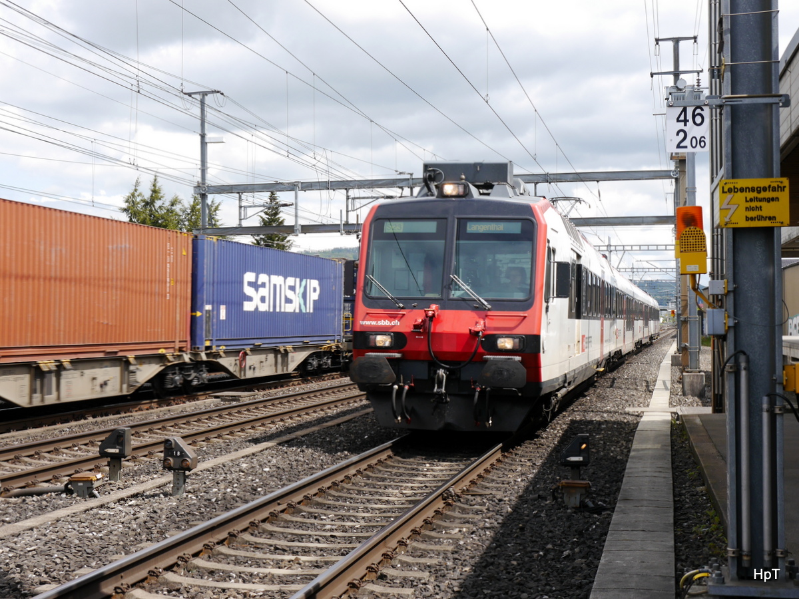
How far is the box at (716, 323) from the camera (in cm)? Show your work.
Opposite edges: (716, 308), (716, 335)
Real span ≈ 15.7 cm
Apparent span = 335 − 308 = 27 px
Focal length ≈ 1290 px
Distance = focal length × real span ÷ apparent span = 1290 × 15.7 ÷ 27 = 750.1 cm
